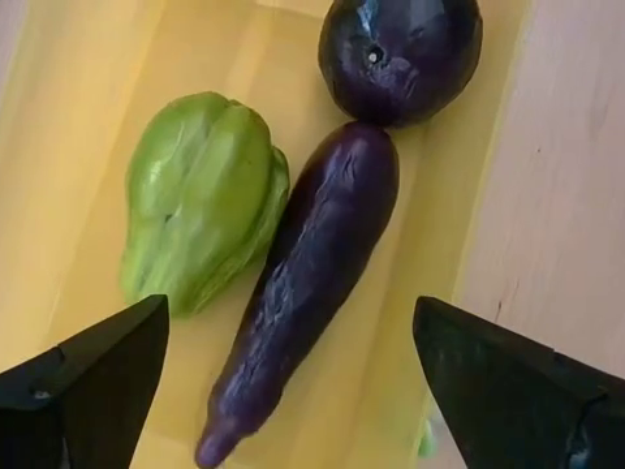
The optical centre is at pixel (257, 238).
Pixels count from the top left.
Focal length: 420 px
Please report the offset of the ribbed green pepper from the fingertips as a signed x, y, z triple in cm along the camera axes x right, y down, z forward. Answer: (-3.1, -3.6, 5.5)
